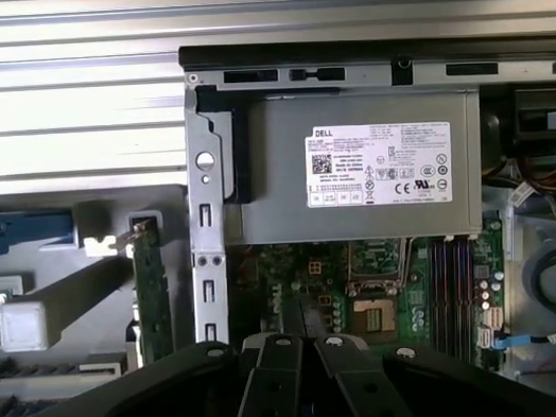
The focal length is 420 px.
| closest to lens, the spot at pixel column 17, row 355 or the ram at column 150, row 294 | ram at column 150, row 294 |
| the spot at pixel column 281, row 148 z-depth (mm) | 221 |
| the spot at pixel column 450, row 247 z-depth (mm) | 365 |
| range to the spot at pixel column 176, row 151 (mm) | 374 |
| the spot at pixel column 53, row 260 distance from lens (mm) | 370 |
